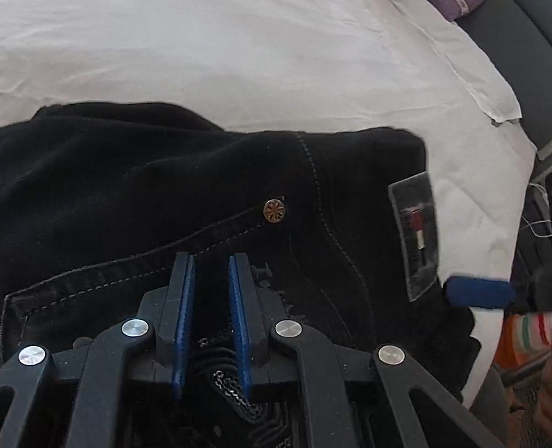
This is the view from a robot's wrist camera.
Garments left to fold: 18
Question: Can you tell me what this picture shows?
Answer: A gripper's dark jaws reach over a piece of black stitched clothing lying on a white sheet, with some blurry items off to the right.

Question: Need depth of the black pants near (165, 208) from the camera. No need to be exact. Write numbers in words.
Answer: fifteen centimetres

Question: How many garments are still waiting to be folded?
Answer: There are 18 garments left to fold.

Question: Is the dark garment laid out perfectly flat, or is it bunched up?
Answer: It is bunched up, with folds and raised edges.

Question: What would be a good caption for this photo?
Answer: A gripper closes in on black clothing spread over a white sheet.

